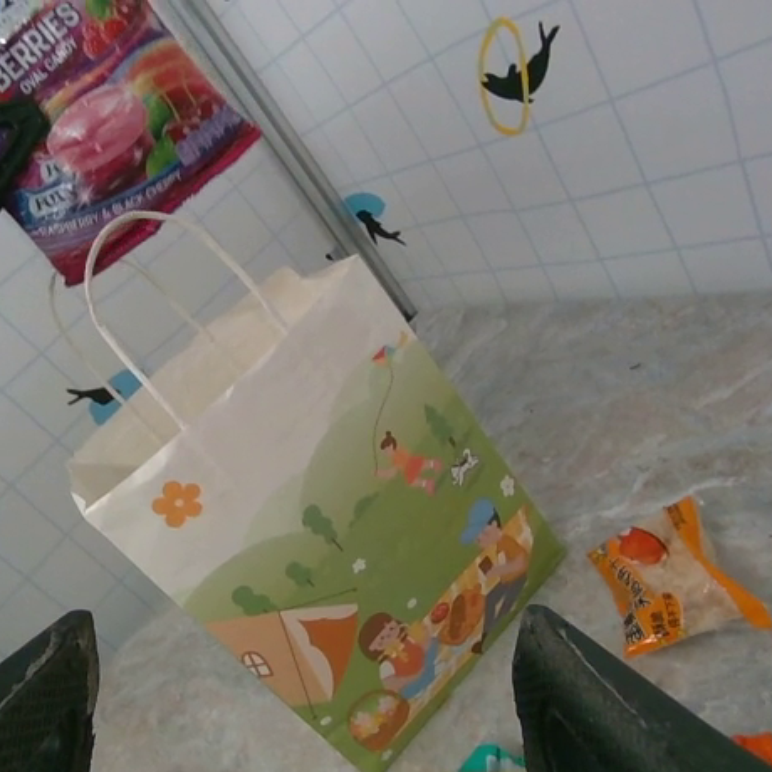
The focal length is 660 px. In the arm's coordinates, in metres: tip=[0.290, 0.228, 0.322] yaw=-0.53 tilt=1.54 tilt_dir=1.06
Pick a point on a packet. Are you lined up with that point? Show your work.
Packet: pixel (668, 588)
Where the gripper would land if it went straight down: below the picture
Offset right in the picture ~ 0.054 m
Offset up in the picture ~ 0.218 m
Picture right, in the arm's axes = (cos(yaw), sin(yaw)) = (cos(-0.53), sin(-0.53)) = (0.863, -0.506)
Picture up, in the arm's axes = (-sin(yaw), cos(yaw)) = (0.506, 0.863)
Move = offset right * picture right + offset up * picture up = 0.054 * (0.863, -0.506) + 0.218 * (0.506, 0.863) = (0.157, 0.161) m
Target = tip + move = (0.290, 0.228) + (0.157, 0.161) = (0.447, 0.389) m
Distance to move = sqrt(0.157**2 + 0.161**2) = 0.225 m
Lined up (within 0.02 m)? 0.225 >= 0.02, so no
